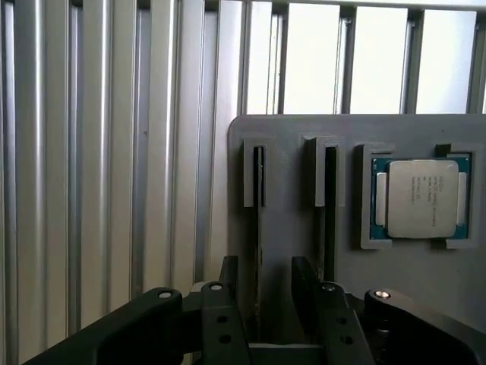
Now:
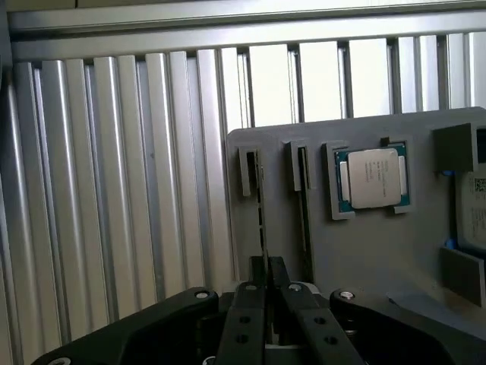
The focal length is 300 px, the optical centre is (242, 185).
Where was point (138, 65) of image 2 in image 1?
[140, 12]
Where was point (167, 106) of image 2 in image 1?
[168, 72]
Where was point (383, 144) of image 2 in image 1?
[440, 154]
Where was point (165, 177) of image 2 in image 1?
[154, 162]
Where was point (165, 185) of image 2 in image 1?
[154, 173]
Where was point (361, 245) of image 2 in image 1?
[392, 280]
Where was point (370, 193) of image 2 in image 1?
[417, 217]
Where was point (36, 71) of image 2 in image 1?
[8, 5]
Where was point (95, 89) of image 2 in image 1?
[80, 39]
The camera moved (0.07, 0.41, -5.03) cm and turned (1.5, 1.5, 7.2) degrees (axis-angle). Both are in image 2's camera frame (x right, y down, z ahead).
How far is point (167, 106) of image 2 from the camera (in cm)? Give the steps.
Match in image 1: (168, 72)
Lens distortion: small
With the camera's turn undone = (168, 72) rotated by (-1.5, -1.5, -7.2) degrees = (147, 91)
Disparity in x = 147 - 167 = -20 px
Pixels from centre = 147 - 242 = -95 px
Depth = (focal length * move right - pixels from centre * move ahead) / disparity = (300 * 0.07 - (-95) * (-5.03)) / (-20) = (21 - 477.85) / (-20) = -456.85 / (-20) = 22.8 cm
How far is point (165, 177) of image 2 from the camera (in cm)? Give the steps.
Match in image 1: (154, 162)
Lens distortion: small
With the camera's turn undone = (154, 162) rotated by (-1.5, -1.5, -7.2) degrees = (144, 181)
Disparity in x = 144 - 165 = -21 px
Pixels from centre = 144 - 242 = -98 px
Depth = (focal length * move right - pixels from centre * move ahead) / disparity = (300 * 0.07 - (-98) * (-5.03)) / (-21) = (21 - 492.94) / (-21) = -471.94 / (-21) = 22.5 cm
